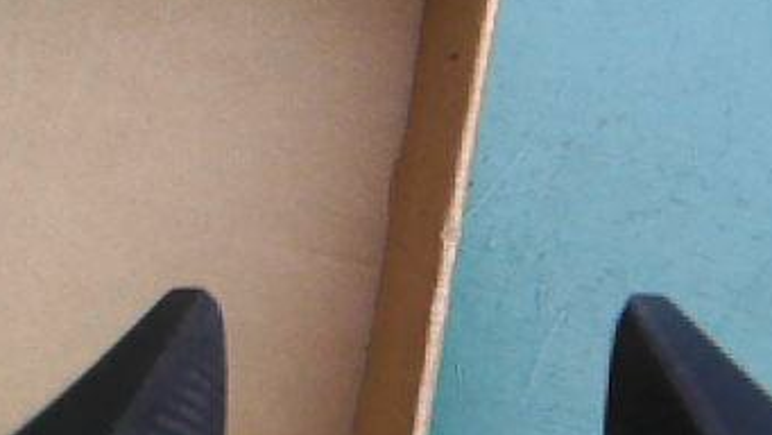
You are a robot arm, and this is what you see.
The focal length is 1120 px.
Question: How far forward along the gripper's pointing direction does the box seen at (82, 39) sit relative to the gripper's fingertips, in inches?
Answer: 9.2 in

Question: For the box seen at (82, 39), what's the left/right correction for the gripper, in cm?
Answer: 10.4 cm to the left

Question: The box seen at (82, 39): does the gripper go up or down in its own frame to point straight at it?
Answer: down

